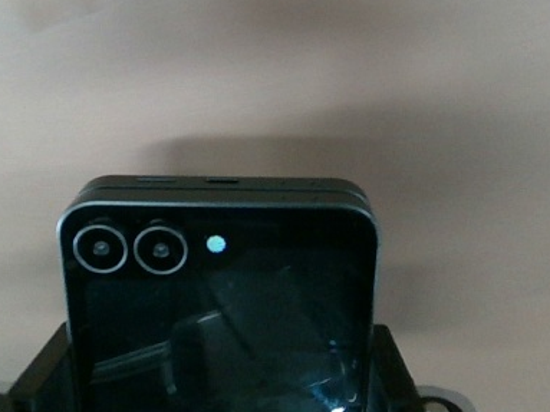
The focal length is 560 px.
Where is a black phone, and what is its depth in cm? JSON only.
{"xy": [218, 292], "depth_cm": 12.8}
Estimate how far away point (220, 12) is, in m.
0.160
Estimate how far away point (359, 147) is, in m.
0.170
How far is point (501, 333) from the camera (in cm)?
18.9
